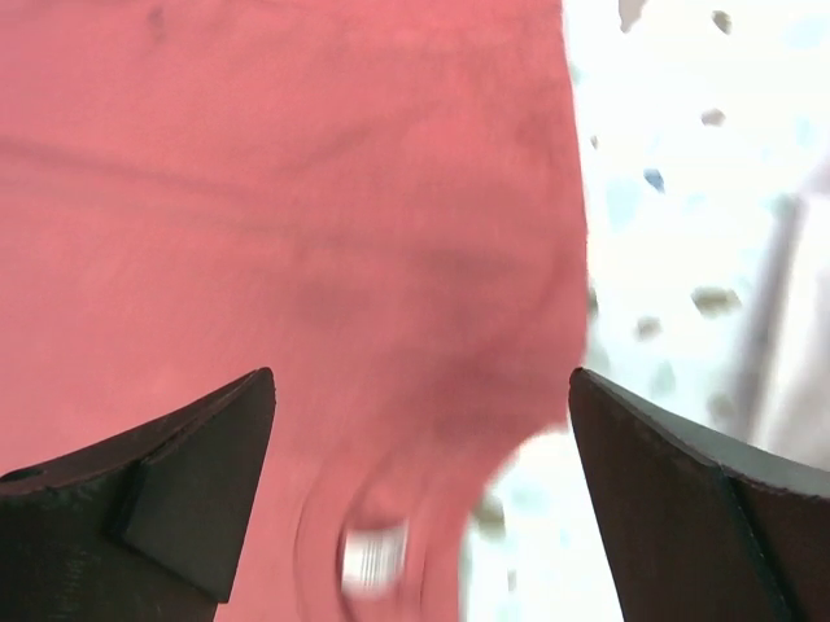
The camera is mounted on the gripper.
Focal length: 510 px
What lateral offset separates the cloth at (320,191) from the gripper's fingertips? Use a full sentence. The TCP must translate sideways to align with the cloth at (320,191), by 0.043 metres left.
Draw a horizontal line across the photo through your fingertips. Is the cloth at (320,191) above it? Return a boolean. True.
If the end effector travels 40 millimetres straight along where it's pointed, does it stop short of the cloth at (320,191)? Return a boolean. True
